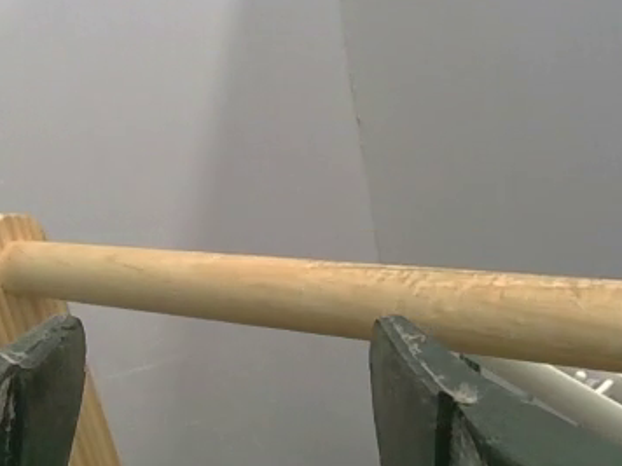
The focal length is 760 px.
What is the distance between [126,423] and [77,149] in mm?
288

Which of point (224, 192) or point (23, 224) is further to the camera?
point (224, 192)

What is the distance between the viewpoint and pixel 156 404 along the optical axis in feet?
2.580

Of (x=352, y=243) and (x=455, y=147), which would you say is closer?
(x=455, y=147)

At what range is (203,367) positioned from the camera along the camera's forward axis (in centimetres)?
81.0

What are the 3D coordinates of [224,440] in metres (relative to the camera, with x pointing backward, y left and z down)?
(-0.843, 0.098, 0.233)

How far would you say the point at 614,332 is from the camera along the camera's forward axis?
0.224 meters

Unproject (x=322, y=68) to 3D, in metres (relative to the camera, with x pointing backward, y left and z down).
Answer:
(-0.817, -0.011, -0.176)

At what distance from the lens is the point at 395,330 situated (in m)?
0.131

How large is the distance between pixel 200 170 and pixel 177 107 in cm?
6.8

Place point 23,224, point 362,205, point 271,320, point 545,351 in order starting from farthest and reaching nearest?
point 362,205 → point 23,224 → point 271,320 → point 545,351

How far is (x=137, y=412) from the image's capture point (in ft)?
2.547

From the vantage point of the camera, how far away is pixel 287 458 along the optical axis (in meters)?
0.895

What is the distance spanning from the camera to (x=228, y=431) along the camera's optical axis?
842 mm

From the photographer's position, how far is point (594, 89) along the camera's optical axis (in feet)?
2.024

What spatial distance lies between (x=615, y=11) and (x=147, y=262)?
0.435 metres

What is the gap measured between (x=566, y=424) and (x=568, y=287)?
0.504ft

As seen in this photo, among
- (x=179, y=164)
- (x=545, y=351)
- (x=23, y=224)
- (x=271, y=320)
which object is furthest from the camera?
(x=179, y=164)

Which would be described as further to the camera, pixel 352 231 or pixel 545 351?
pixel 352 231

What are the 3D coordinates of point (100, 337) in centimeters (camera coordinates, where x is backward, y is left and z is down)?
(-74.0, 21.0, 10.4)

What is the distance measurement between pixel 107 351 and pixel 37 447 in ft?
2.163

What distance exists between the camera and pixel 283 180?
2.685 feet

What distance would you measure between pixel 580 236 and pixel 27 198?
1.620ft
